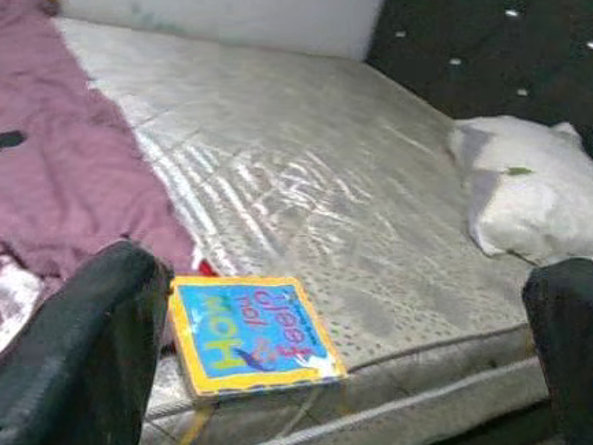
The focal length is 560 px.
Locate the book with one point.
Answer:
[254, 333]

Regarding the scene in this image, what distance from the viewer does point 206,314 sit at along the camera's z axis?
62.8cm

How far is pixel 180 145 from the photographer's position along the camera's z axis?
104.2 centimetres

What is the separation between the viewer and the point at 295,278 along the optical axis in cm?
78.1

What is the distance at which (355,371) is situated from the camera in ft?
2.157

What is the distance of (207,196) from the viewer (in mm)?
909

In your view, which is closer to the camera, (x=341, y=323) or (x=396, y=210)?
(x=341, y=323)

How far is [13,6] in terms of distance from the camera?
133.7 centimetres

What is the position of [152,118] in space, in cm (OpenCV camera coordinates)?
(-28.1, -20.2, 111.4)

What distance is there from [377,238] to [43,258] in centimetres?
55.8

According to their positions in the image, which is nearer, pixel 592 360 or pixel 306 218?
pixel 592 360

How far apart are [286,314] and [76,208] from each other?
30.6cm

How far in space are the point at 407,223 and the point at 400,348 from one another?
36.2 centimetres

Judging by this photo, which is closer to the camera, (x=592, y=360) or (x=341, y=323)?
(x=592, y=360)

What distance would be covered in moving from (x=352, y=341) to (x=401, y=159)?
0.712 m

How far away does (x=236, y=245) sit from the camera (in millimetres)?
811

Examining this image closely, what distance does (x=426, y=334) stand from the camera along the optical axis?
756 mm

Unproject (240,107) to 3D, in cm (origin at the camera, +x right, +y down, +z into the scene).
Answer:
(-12.9, -26.4, 131.4)
